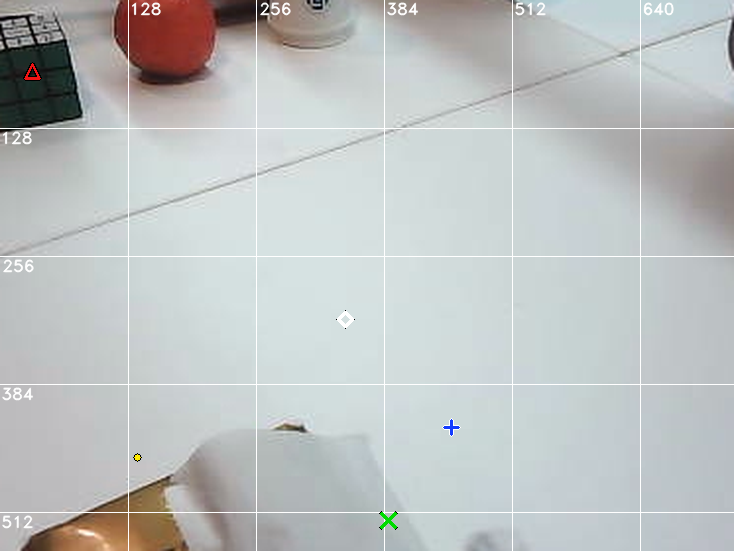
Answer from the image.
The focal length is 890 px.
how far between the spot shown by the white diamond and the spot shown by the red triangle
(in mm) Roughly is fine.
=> ~305 mm
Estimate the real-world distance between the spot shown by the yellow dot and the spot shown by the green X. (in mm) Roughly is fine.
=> ~143 mm
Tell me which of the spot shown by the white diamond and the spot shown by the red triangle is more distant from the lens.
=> The spot shown by the red triangle
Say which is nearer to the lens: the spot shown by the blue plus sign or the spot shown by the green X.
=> The spot shown by the green X
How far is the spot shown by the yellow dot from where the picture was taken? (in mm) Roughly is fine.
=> ~391 mm
